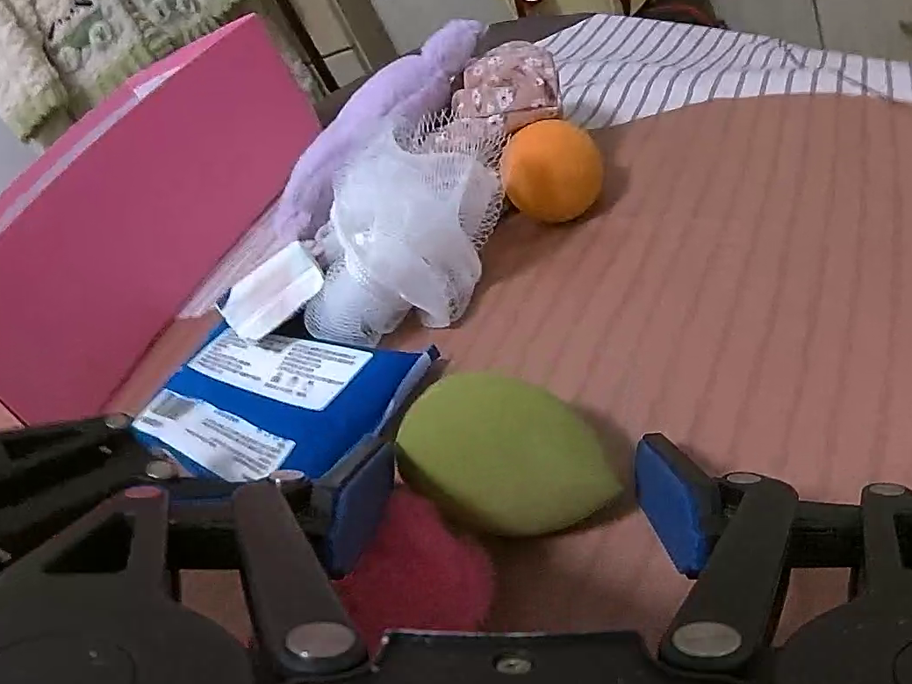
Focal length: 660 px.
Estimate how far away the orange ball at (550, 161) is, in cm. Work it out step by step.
Physical size ≈ 4.1 cm
Edges: (542, 120), (563, 223)
Size in the image = sqrt((563 - 542)^2 + (223 - 120)^2) = 105 px
Distance = focal length * physical size / size in the image = 660 * 4.1 / 105 = 25.8 cm
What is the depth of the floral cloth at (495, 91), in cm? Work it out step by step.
Physical size ≈ 4.5 cm
Edges: (451, 106), (557, 72)
Size in the image = sqrt((557 - 451)^2 + (106 - 72)^2) = 111 px
Distance = focal length * physical size / size in the image = 660 * 4.5 / 111 = 26.8 cm
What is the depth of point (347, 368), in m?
0.22
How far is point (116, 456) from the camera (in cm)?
16.2
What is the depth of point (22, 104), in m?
0.83
